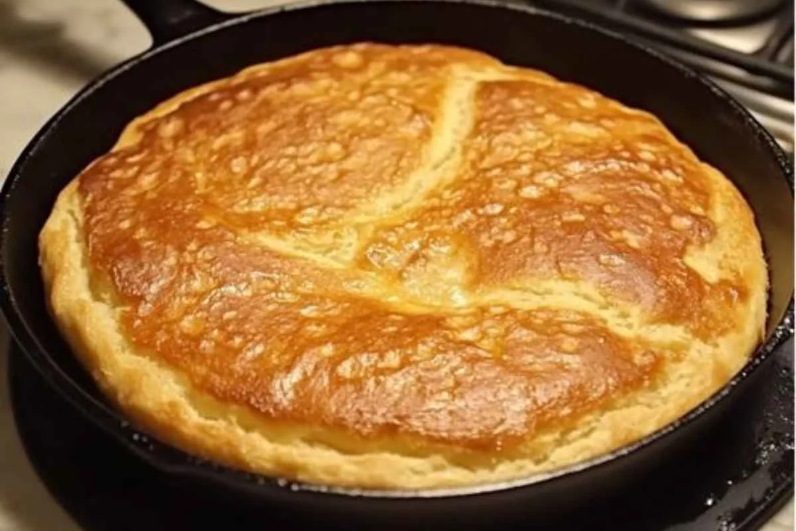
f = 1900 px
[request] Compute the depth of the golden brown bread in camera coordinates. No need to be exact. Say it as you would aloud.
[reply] six hundred eighteen millimetres
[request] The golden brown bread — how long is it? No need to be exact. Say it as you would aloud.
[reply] two hundred thirty-five millimetres
